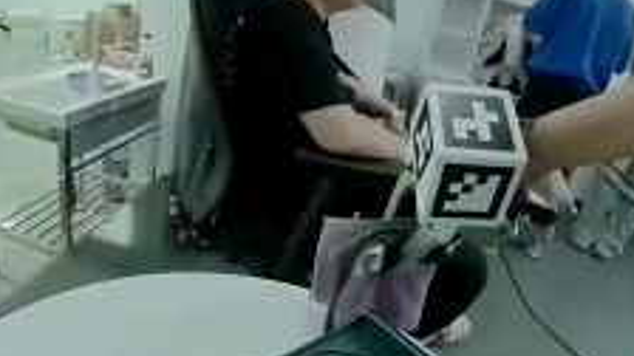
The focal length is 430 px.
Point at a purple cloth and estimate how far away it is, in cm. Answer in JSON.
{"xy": [392, 295], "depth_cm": 42.3}
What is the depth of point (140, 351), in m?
0.33
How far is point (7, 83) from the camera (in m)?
1.35
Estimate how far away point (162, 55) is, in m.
1.80
